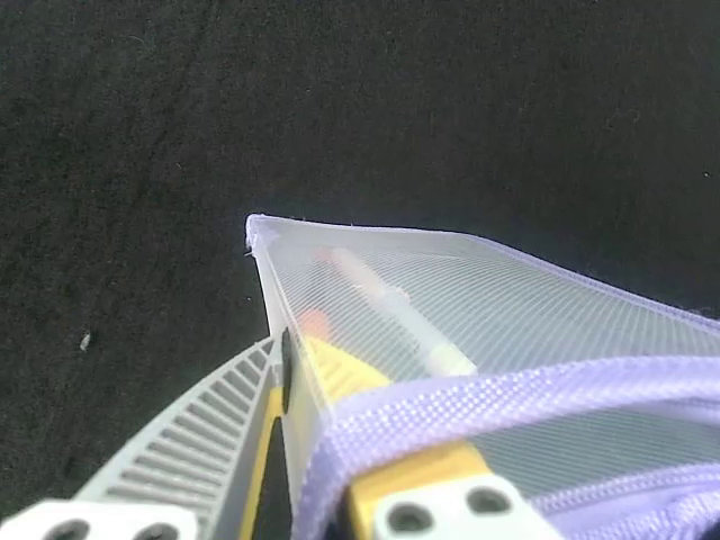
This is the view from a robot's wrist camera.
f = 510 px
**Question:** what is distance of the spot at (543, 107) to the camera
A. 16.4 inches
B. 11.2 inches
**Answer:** B. 11.2 inches

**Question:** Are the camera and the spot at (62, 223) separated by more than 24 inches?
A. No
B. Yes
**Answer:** A. No

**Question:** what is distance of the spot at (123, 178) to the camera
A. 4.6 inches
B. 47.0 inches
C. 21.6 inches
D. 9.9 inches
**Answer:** D. 9.9 inches

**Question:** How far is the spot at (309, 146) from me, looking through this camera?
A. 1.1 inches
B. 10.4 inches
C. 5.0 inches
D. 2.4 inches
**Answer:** B. 10.4 inches

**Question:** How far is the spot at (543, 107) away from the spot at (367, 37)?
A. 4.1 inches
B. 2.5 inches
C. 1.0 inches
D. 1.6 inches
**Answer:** A. 4.1 inches

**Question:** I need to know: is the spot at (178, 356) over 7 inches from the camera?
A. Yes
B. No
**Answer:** A. Yes

